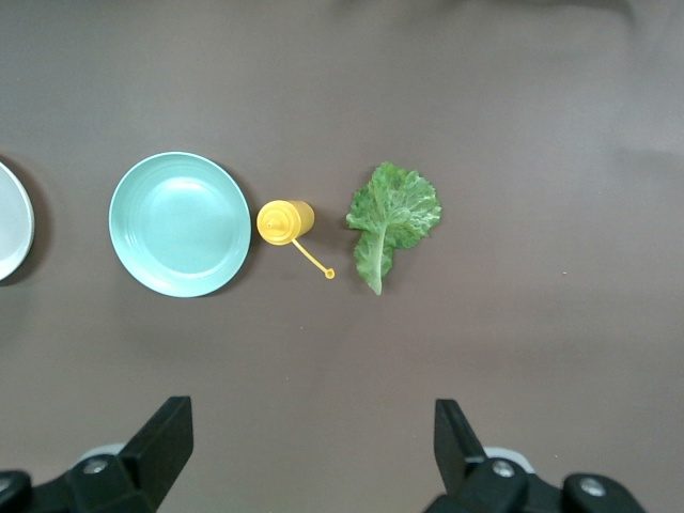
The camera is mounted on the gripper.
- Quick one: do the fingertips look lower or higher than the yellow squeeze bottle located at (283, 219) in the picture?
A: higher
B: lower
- B
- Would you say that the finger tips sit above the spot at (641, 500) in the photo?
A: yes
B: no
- A
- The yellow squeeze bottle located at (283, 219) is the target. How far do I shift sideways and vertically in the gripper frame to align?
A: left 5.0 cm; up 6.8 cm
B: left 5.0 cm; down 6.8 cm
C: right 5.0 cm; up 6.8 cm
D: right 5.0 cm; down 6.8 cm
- A
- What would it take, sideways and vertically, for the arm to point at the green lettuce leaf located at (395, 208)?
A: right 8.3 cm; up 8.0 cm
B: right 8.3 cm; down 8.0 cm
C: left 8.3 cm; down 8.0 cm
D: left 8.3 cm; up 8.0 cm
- A
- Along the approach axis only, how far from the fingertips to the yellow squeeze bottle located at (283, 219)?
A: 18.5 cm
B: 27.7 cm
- B
